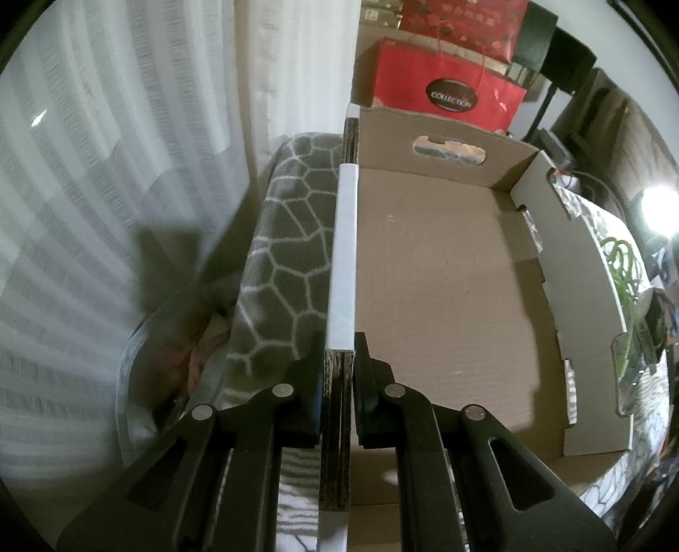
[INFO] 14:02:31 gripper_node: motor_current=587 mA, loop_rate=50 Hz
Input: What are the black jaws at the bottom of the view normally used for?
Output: Gripping and holding objects
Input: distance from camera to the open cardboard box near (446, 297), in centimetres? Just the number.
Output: 16
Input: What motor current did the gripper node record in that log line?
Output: The gripper node recorded a motor current of 587 mA.
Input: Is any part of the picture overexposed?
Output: Yes, the bright light at right
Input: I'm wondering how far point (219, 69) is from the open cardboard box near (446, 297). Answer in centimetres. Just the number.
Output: 26
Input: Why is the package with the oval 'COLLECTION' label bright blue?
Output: It isn't blue; the package with the 'COLLECTION' label is red.
